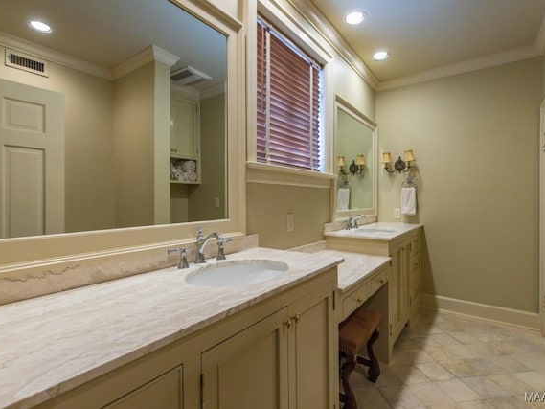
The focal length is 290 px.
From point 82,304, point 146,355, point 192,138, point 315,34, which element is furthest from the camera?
point 315,34

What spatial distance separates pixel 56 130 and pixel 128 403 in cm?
92

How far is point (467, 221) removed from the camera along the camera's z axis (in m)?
3.01

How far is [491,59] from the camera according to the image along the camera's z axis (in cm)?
285

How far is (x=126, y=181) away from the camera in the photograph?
122 cm

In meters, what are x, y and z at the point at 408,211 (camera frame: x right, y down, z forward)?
(1.54, 0.07, 3.23)

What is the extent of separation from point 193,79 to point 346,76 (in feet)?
5.97

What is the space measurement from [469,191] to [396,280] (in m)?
1.52

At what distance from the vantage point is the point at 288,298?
105 centimetres

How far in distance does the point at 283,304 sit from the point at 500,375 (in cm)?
205

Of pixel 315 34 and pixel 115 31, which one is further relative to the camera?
pixel 315 34

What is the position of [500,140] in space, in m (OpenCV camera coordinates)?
(2.29, -0.65, 2.84)

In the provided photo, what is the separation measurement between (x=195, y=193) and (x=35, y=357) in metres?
1.01

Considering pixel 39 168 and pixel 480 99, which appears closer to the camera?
pixel 39 168

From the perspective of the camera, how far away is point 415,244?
294 centimetres

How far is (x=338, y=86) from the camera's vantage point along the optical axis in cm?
263

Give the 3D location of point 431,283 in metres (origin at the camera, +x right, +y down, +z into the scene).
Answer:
(1.79, 0.88, 3.21)

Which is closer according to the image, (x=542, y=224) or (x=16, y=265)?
(x=16, y=265)

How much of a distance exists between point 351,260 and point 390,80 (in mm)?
2453

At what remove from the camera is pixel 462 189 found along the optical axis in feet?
9.94

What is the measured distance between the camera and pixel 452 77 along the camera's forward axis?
308 centimetres

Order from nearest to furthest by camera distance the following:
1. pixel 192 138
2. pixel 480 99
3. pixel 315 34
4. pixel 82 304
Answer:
pixel 82 304
pixel 192 138
pixel 315 34
pixel 480 99

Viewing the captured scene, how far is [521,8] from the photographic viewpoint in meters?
2.12
